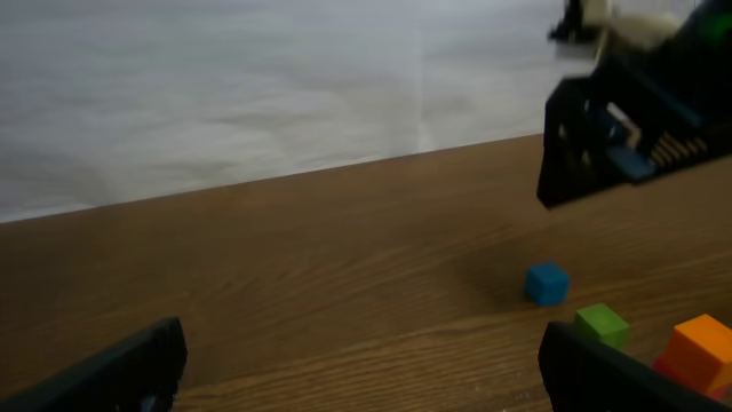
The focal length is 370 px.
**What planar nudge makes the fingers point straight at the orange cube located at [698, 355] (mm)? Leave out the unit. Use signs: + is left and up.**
[-200, -105]

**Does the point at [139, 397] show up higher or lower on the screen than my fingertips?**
lower

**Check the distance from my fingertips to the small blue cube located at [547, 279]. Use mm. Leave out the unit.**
288

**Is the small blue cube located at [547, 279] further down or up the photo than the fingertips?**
up

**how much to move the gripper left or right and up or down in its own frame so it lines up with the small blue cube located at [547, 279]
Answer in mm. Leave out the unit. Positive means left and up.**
[-155, -130]

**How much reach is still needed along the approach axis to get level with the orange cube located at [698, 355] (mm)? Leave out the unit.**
101

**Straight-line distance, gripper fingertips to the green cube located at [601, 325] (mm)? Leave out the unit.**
265

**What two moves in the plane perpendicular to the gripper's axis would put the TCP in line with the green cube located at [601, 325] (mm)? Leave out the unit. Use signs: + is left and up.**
[-175, -130]

